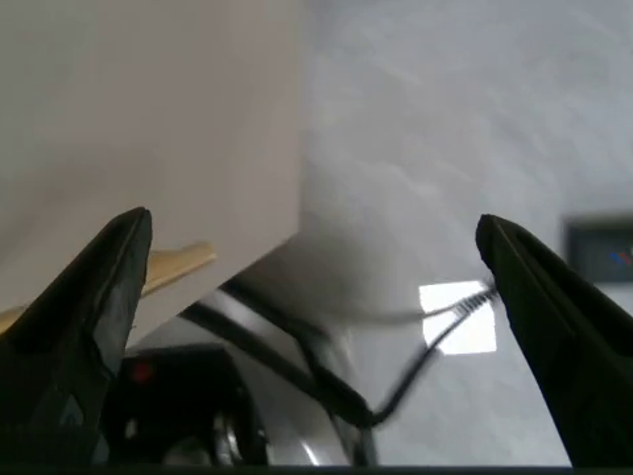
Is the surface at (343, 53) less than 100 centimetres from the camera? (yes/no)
yes
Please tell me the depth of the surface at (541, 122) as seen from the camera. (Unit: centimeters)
69
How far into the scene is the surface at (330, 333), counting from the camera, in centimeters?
78
